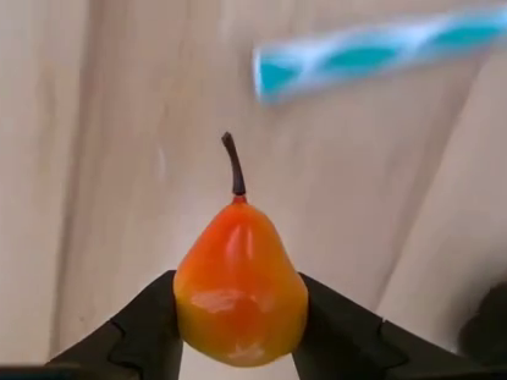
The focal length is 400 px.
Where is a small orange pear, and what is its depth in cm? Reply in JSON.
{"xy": [241, 290], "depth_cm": 7.6}
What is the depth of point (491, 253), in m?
0.16
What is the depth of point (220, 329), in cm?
7.7
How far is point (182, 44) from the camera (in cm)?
13.5
